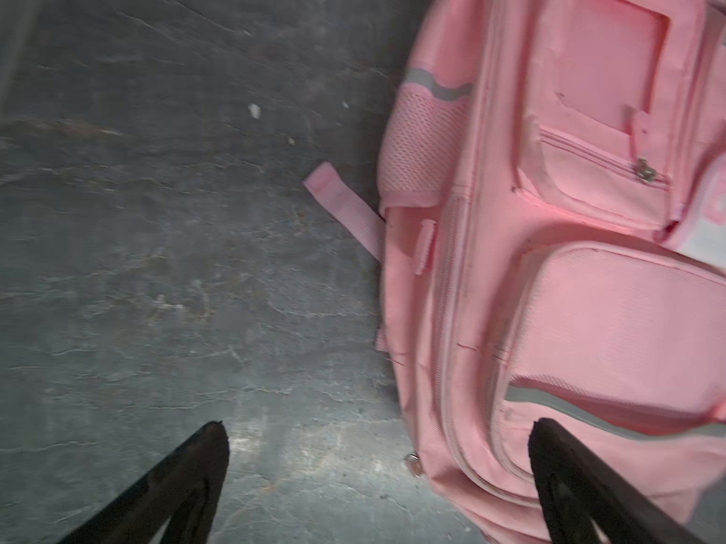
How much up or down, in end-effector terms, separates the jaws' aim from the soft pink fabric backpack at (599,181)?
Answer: Around 46 millimeters up, I think.
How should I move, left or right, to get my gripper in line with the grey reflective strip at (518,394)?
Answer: Going by the photo, right.
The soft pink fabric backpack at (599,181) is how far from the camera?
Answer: It's about 187 millimeters away.
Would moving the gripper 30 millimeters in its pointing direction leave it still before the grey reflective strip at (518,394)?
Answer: yes
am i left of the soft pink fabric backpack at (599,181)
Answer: yes
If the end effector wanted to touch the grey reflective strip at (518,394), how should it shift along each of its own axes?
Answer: It's 82 millimeters right, 55 millimeters down and 68 millimeters forward.
